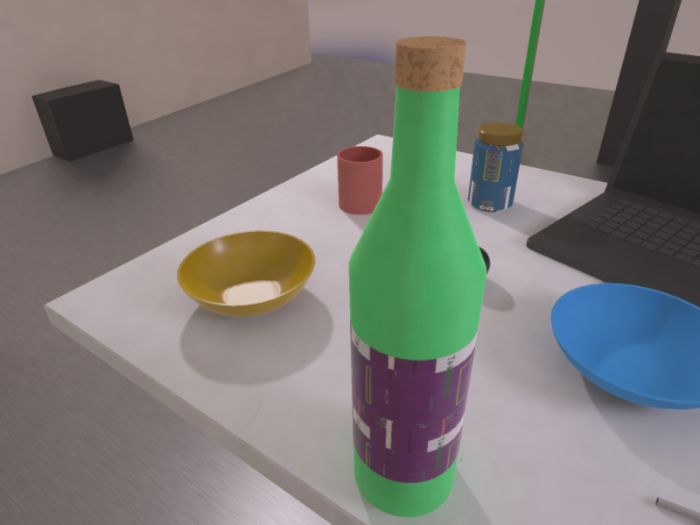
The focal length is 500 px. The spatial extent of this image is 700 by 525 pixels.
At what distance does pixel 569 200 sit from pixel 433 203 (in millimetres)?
596

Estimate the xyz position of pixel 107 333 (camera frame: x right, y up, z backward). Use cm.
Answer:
(-25.2, -7.4, -51.8)

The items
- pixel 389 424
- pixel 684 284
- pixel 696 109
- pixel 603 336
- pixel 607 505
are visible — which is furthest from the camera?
pixel 696 109

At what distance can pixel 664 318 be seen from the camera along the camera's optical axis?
489mm

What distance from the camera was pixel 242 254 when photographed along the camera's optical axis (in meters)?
0.603

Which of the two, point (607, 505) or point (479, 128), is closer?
point (607, 505)

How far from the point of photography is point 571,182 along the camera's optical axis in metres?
0.809

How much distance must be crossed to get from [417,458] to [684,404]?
0.222 metres

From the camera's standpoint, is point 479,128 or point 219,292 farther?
point 479,128

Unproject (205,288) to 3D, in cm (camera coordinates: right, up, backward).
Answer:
(-16.2, -2.9, -55.9)

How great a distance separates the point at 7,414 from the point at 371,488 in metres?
1.509

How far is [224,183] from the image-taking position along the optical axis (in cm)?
277.8

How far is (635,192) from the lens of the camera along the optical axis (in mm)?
721

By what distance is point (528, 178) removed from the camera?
827 millimetres

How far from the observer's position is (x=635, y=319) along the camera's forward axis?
49.9 cm

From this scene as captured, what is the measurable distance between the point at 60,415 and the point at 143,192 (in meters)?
1.541

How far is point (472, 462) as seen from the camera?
38.3 centimetres

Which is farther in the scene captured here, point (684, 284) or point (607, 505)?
point (684, 284)

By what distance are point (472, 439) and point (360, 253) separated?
22.1cm

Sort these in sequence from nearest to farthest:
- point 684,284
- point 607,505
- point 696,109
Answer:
point 607,505 < point 684,284 < point 696,109

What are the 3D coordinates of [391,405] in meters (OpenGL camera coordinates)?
(0.024, -0.083, -0.289)

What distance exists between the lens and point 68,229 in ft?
7.750

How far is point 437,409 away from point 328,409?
16.1 cm
